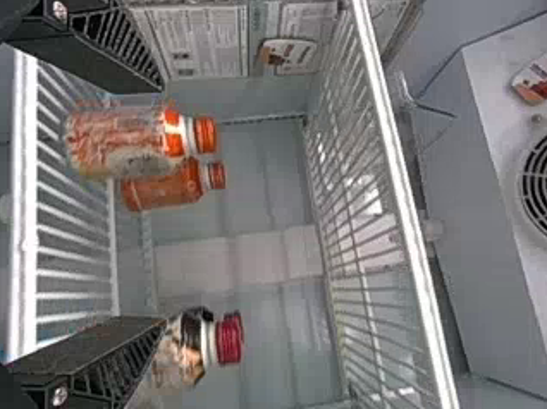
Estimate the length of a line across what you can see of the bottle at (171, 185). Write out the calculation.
Actual span ≈ 12.8 cm
Endpoints: (126, 202), (223, 168)
Span in pixels = √((223 - 126)² + (202 - 168)²) = 103 px
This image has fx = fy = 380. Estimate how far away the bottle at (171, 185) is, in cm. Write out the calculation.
Distance from the camera = focal length · actual span / span in pixels = 380 · 12.8 / 103 = 47.2 cm
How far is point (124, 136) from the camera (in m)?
0.329
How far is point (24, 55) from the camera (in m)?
0.289
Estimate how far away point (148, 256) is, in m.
0.577
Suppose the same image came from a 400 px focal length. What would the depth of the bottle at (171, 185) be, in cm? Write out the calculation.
Distance from the camera = focal length · actual span / span in pixels = 400 · 12.8 / 103 = 49.7 cm
